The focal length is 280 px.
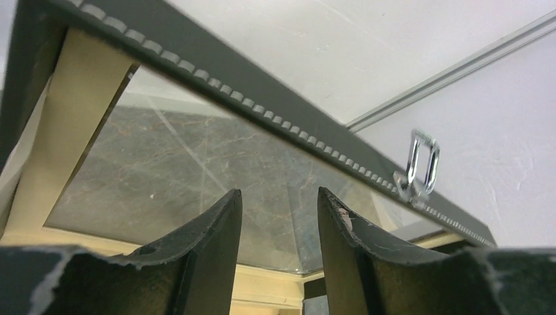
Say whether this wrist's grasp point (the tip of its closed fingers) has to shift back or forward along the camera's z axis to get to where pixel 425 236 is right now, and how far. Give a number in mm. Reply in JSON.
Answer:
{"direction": "forward", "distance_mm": 128}

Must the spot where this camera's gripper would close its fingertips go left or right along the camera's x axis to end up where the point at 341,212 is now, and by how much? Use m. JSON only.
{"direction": "right", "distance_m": 0.024}

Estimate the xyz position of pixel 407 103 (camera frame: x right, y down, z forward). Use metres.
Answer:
(0.305, -0.134, 0.689)

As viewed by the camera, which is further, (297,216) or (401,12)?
(297,216)

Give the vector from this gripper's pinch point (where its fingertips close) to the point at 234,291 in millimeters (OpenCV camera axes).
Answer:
(-54, 136, 178)

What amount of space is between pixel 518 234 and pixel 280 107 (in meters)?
0.659

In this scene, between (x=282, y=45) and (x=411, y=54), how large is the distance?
27.1 cm

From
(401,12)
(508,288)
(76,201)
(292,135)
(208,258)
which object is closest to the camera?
(508,288)

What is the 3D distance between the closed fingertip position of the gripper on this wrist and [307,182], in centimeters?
42.2

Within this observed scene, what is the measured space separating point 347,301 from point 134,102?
388mm

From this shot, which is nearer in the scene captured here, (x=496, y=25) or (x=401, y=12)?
(x=401, y=12)

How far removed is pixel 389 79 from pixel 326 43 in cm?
23.9

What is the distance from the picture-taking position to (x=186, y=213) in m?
0.373

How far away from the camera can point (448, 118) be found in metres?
0.635

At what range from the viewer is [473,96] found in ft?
1.974

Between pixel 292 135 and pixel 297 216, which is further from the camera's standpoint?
pixel 297 216

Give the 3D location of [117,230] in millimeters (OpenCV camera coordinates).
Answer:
(-183, 79, 310)

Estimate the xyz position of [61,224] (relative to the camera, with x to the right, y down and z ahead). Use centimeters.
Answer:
(-22.0, 6.6, 27.9)

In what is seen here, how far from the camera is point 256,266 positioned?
14.45 inches

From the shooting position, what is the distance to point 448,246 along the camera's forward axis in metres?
0.271

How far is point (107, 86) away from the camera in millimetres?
107

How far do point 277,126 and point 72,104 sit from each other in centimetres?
8.6

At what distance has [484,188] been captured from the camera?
1.918ft

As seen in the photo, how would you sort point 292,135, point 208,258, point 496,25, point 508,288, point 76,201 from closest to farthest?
point 508,288, point 208,258, point 292,135, point 76,201, point 496,25

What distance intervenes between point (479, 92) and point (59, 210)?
0.739 m

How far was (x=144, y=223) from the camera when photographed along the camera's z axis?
1.091 ft

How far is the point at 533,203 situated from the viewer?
531 mm
